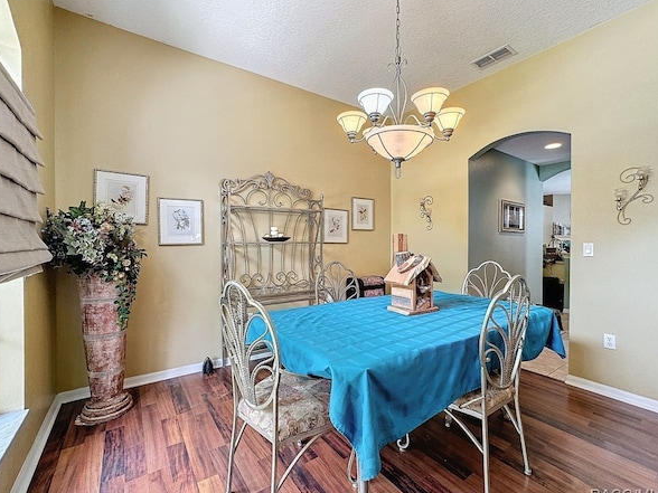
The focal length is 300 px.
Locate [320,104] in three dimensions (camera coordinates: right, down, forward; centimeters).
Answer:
(-11, -173, 365)

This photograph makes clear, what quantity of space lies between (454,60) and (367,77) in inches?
33.7

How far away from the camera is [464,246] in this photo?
11.6 feet

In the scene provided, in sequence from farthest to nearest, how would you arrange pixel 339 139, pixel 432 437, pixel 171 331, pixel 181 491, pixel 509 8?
pixel 339 139
pixel 171 331
pixel 509 8
pixel 432 437
pixel 181 491

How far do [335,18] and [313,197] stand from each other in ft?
5.73

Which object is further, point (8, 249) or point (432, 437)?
point (432, 437)

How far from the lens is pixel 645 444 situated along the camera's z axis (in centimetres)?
186

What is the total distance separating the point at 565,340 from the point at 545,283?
2.22 metres

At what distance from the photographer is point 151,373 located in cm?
265

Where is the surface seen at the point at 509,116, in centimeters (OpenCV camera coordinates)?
(181, -131, 305)

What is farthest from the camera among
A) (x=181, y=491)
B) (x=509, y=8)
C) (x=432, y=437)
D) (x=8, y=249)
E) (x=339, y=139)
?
(x=339, y=139)

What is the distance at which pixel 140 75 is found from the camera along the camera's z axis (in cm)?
258

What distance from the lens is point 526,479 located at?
1577 millimetres

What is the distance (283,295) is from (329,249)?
0.84 metres

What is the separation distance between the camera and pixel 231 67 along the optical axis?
301cm

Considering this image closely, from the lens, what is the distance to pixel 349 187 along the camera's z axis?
3.93 meters

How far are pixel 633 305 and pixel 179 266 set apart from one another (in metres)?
3.73

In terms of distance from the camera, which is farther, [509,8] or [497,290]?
[497,290]

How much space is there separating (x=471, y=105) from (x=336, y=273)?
2.46 metres

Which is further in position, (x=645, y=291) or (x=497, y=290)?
(x=497, y=290)

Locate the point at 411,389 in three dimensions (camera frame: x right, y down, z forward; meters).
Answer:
(0.33, 0.58, 1.25)

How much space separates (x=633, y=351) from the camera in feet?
7.72

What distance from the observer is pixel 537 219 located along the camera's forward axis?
5.42 meters
